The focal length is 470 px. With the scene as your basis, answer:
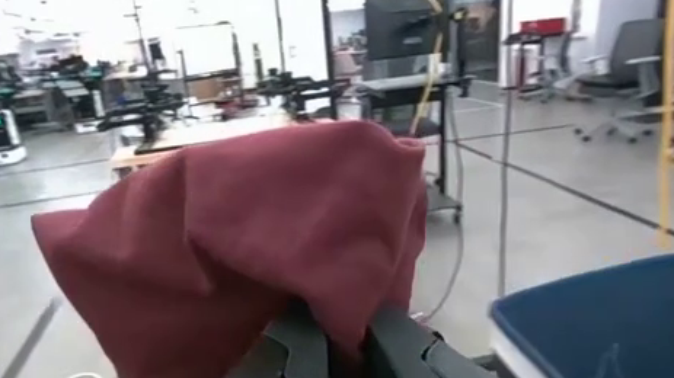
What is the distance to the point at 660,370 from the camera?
0.447 m

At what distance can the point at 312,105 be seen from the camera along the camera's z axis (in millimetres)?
3074

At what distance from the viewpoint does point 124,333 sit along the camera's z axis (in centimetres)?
10.2

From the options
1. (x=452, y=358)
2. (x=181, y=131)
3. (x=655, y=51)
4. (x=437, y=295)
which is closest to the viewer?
(x=452, y=358)

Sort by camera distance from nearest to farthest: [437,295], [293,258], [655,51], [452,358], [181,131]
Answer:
[452,358] → [293,258] → [437,295] → [181,131] → [655,51]

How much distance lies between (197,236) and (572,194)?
12.847 feet

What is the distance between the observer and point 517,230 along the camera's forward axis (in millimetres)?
3068

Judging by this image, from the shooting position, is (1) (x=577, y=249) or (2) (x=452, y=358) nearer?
(2) (x=452, y=358)

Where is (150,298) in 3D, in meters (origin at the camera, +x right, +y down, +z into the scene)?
(-0.041, 0.024, 0.099)

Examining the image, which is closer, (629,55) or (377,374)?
(377,374)

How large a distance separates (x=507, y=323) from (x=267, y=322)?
11.68 inches

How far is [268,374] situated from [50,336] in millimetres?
2715

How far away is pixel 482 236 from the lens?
118.96 inches

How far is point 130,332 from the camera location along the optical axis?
0.333ft

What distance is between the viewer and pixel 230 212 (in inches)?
3.64

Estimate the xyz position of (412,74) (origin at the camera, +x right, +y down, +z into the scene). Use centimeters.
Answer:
(47.2, -72.5, 311.3)

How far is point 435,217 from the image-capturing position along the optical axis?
10.958 ft

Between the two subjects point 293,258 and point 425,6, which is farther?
point 425,6

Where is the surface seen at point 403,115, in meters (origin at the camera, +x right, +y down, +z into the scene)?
(0.425, -0.474, 3.159)

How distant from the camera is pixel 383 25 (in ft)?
9.744

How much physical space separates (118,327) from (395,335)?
6.5 centimetres

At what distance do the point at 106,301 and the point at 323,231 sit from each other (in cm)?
5.4

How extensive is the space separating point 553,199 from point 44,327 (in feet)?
11.054
